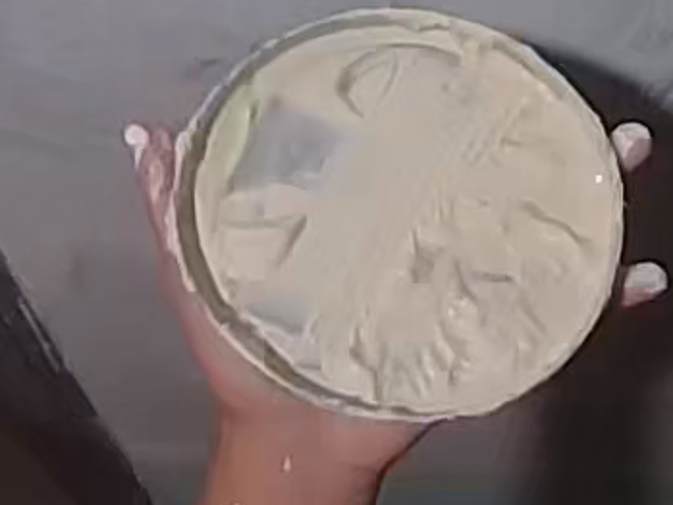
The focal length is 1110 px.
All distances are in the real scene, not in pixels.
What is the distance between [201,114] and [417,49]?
85 mm

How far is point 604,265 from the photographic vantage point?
37.7 cm

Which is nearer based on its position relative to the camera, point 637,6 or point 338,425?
point 338,425

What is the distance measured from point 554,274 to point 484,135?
2.29 inches

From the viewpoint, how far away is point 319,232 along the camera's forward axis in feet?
1.270

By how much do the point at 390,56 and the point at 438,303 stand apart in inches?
3.89

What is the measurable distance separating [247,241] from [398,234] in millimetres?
52

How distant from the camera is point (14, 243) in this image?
0.718 metres

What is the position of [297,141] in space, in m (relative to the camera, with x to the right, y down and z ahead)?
(-0.014, -0.040, 0.402)

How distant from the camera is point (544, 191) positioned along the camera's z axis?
387 millimetres

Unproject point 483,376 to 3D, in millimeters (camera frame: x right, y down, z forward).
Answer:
(48, 41, 363)

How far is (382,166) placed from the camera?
0.396 m

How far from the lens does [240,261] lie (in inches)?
14.99

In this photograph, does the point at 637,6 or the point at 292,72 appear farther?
the point at 637,6

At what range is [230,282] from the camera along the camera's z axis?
1.237 ft

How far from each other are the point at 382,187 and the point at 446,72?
54mm

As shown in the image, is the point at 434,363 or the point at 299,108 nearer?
the point at 434,363

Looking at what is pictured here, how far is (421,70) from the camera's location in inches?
16.22

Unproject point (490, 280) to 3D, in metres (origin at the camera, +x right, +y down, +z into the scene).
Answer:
(0.053, 0.010, 0.377)

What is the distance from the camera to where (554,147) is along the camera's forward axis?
0.393 meters

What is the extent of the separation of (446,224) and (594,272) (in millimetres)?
54

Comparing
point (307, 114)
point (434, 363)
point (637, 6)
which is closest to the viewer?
point (434, 363)

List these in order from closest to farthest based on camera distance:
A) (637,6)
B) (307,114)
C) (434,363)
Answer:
(434,363), (307,114), (637,6)
